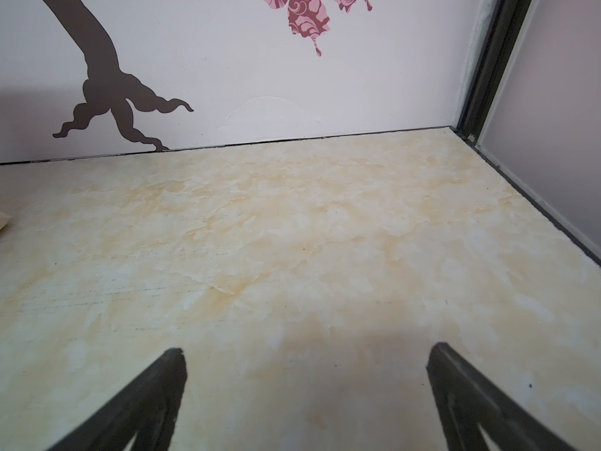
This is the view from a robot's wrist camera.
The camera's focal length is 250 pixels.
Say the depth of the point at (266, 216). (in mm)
Approx. 292 mm.

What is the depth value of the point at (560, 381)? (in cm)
Approx. 16.0 cm.

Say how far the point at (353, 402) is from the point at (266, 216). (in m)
Approx. 0.187 m.

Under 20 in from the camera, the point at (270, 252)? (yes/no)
Yes.

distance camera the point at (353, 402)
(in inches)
Approx. 6.4 in.

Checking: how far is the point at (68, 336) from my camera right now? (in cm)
Approx. 21.0 cm.

